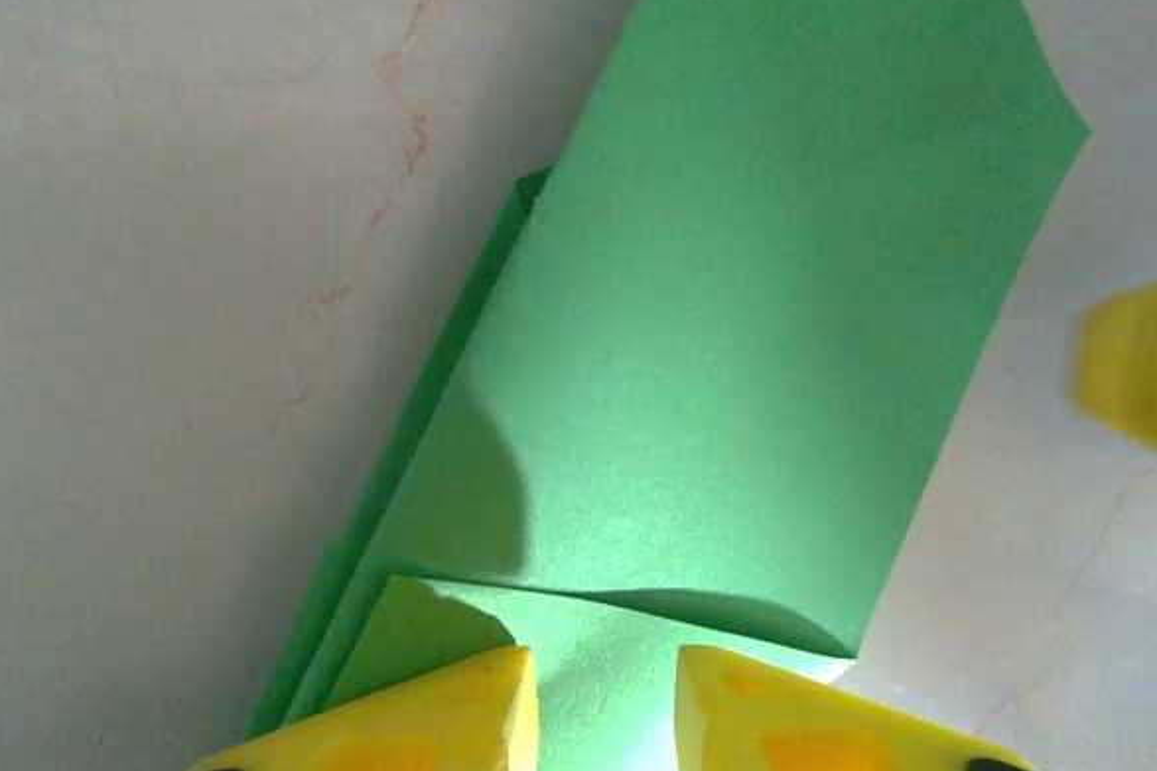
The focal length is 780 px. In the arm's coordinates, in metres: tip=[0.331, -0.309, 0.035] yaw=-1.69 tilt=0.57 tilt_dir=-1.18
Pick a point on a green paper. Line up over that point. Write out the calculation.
Green paper: at (606, 663)
Going straight down, the gripper lands at: (578, 660)
Offset right in the picture ≈ 0.004 m
Offset up in the picture ≈ -0.003 m
Picture right, in the arm's axes = (cos(yaw), sin(yaw)) = (cos(-1.69), sin(-1.69)) = (-0.119, -0.993)
Picture up, in the arm's axes = (-sin(yaw), cos(yaw)) = (0.993, -0.119)
Move = offset right × picture right + offset up × picture up = 0.004 × (-0.119, -0.993) + (-0.003) × (0.993, -0.119) = (-0.003, -0.004) m
Goal = tip + move = (0.331, -0.309) + (-0.003, -0.004) = (0.328, -0.313) m
Length of the move = √((-0.003)² + (-0.004)²) = 0.005 m
Lined up already (within 0.02 m)? 0.005 < 0.02, so yes
